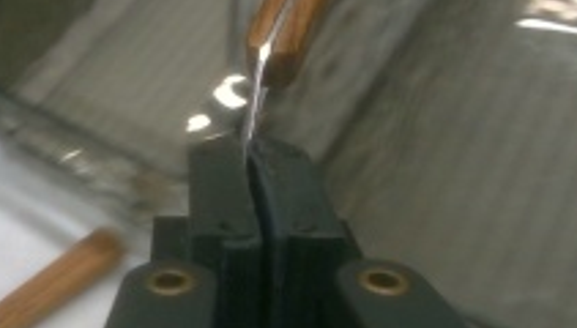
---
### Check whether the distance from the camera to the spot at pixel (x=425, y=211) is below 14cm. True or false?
false

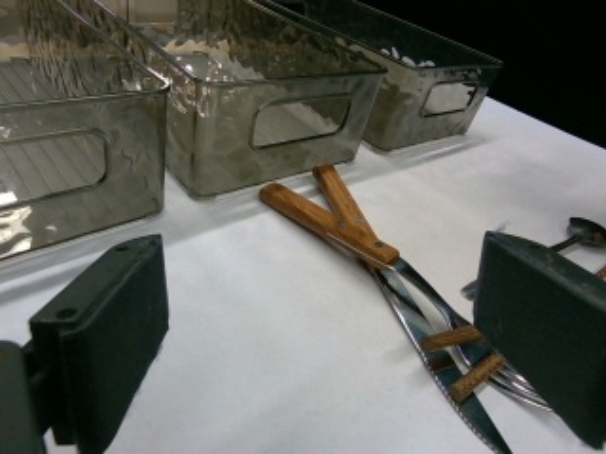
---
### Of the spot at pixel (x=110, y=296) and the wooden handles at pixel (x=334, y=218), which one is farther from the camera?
Probably the wooden handles at pixel (x=334, y=218).

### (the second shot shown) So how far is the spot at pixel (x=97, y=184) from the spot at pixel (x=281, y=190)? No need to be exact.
Roughly 11cm.

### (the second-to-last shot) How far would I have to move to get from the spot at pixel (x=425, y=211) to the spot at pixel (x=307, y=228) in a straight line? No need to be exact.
That's roughly 17cm.

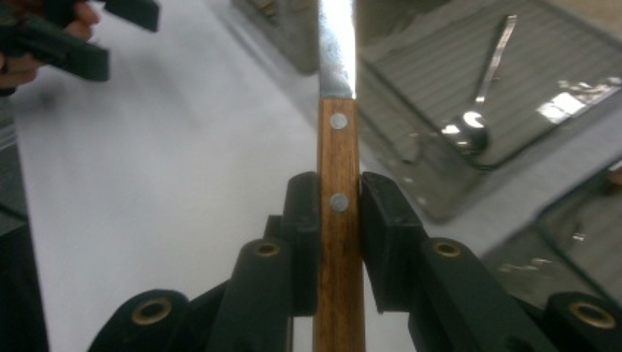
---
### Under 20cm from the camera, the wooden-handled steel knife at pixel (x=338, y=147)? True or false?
true

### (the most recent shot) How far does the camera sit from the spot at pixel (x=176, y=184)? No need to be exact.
That's 24cm.

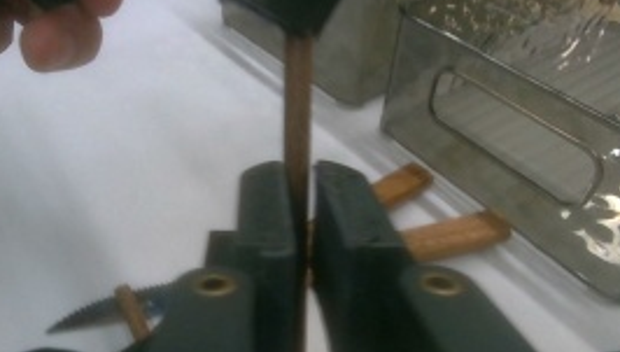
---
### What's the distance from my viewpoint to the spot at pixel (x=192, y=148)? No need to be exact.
Around 29cm.

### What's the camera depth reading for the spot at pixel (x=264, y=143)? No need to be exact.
That's 29cm.

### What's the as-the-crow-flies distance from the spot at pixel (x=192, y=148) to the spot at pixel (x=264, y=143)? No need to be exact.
It comes to 4cm.

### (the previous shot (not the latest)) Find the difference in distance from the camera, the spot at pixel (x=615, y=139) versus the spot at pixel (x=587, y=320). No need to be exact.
Just about 18cm.

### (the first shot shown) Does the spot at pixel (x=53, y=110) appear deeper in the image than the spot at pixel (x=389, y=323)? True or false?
true

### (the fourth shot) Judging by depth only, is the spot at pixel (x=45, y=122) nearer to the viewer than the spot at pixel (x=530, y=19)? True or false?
true

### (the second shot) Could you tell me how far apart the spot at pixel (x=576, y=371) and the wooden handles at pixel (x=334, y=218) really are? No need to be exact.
Around 18cm, point to point.

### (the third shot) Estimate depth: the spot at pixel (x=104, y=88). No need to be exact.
The camera is 29cm from the spot at pixel (x=104, y=88).

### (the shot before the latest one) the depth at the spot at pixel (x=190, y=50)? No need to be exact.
It's about 31cm away.

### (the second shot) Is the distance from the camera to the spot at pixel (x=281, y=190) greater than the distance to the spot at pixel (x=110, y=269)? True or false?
true

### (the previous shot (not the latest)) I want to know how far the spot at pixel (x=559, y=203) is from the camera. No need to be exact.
21cm from the camera.

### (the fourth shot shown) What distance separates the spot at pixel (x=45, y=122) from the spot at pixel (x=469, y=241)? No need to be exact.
That's roughly 24cm.

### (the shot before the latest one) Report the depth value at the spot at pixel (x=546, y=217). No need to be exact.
Somewhere near 21cm.

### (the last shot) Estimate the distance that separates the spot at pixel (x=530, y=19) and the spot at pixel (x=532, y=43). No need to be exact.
Close to 3cm.

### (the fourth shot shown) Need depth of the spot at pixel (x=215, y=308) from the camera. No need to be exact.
The depth is 6cm.

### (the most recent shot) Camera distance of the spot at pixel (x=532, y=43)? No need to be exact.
38cm from the camera.

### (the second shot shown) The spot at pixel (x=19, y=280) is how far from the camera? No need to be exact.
Roughly 18cm.

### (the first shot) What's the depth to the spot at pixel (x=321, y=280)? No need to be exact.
That's 8cm.

